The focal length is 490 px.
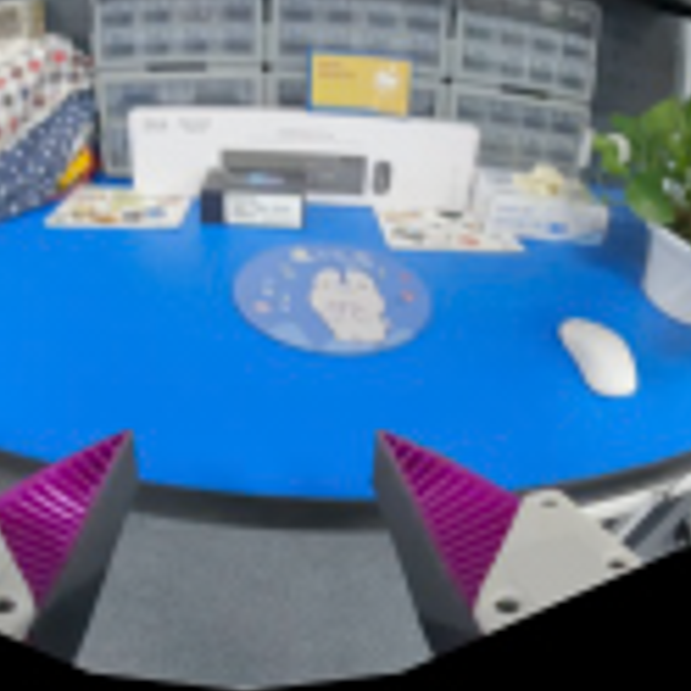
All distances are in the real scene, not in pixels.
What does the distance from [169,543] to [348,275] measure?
874mm

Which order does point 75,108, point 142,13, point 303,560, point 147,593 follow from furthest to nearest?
1. point 303,560
2. point 147,593
3. point 75,108
4. point 142,13

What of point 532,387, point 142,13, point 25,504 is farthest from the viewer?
point 142,13

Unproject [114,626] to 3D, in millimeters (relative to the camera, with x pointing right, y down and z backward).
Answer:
(-457, 664, -863)

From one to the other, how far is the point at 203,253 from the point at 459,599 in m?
0.547

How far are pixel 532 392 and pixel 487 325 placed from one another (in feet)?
0.345

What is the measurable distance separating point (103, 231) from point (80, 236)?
32mm

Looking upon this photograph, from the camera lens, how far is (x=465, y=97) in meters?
0.688

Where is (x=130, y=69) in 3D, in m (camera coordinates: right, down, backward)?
(-0.326, -0.427, -0.619)

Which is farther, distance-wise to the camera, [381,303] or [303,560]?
[303,560]

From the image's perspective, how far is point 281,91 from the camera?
66.3cm

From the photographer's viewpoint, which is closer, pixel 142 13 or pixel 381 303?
pixel 381 303

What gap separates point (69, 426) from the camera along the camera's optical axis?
33.6 cm

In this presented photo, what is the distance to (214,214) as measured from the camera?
622 millimetres

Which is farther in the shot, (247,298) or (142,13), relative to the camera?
(142,13)

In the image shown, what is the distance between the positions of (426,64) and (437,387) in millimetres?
511

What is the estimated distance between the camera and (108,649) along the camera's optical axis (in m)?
0.811

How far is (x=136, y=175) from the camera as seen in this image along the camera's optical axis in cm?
66.7

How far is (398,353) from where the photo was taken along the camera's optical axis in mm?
460

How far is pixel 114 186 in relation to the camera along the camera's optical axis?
71.0cm

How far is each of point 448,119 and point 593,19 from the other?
33.9cm

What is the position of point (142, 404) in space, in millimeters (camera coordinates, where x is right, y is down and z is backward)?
(-160, 52, -369)

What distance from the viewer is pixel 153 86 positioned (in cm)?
64.0
